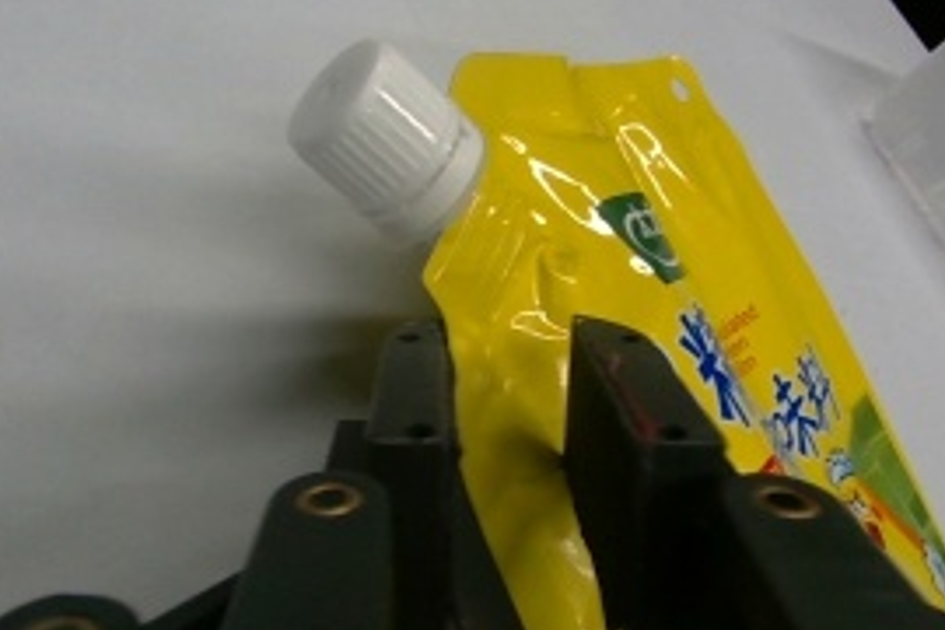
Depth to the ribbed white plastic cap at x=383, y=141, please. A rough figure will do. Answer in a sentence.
It's roughly 10 cm from the lens.
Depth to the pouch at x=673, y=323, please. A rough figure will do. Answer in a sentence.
It's roughly 13 cm from the lens.
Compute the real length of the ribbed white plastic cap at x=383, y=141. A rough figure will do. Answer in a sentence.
I make the ribbed white plastic cap at x=383, y=141 about 3 cm.
